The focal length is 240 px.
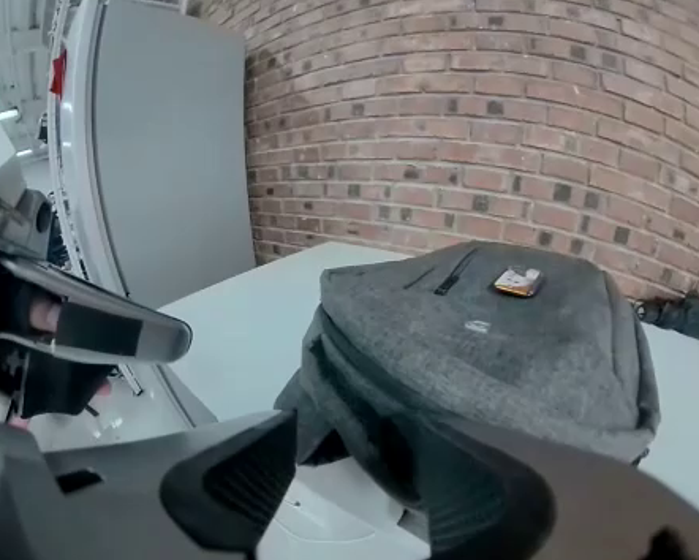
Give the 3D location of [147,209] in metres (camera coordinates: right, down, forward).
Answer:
(-0.563, -0.205, 0.550)

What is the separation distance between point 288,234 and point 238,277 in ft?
1.369

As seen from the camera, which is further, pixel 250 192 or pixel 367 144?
pixel 250 192

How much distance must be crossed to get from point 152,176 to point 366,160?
1.986ft

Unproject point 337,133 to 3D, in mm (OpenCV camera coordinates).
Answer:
(-37, -447, 675)

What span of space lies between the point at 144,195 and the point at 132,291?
275 millimetres

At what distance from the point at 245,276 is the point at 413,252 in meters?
0.461

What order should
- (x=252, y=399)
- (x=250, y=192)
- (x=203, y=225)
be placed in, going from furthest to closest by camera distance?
(x=250, y=192) → (x=203, y=225) → (x=252, y=399)

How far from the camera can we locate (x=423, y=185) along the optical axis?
0.609 meters

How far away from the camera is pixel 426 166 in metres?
0.587

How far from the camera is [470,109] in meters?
0.481

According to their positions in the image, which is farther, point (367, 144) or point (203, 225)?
point (203, 225)

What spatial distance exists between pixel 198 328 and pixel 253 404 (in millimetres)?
196

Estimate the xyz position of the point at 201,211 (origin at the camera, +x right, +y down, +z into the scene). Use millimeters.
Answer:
(-484, -231, 708)

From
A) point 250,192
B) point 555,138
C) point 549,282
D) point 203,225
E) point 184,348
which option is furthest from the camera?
point 250,192

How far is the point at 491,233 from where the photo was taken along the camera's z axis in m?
0.560

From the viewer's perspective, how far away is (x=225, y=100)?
65.6cm

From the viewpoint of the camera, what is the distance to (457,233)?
605 mm

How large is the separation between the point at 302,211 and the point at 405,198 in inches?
14.83

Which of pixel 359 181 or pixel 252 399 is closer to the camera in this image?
pixel 252 399

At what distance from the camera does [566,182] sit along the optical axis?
42.4 cm

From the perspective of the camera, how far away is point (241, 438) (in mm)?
62

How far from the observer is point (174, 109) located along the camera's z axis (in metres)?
0.524
